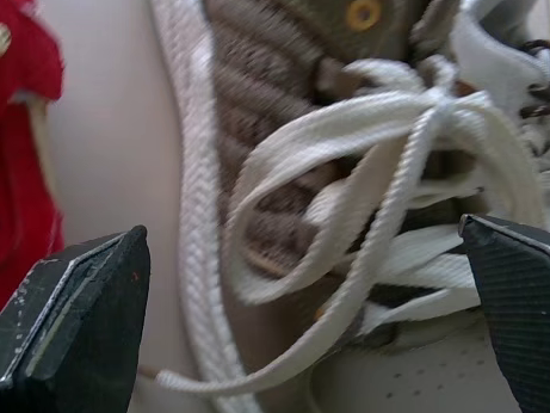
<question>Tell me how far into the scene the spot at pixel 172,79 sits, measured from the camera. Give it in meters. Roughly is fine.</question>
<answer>Around 0.18 m.</answer>
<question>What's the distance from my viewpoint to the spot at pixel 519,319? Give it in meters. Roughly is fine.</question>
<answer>Looks like 0.08 m.</answer>
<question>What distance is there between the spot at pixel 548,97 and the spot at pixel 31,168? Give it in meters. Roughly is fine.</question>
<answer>Around 0.22 m.</answer>
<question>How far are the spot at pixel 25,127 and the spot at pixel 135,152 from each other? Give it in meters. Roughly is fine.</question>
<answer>Somewhere around 0.05 m.</answer>
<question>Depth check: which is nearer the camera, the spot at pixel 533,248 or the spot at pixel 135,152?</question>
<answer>That would be the spot at pixel 533,248.</answer>
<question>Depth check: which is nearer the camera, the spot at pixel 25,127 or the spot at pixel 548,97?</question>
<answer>The spot at pixel 25,127 is closer.</answer>
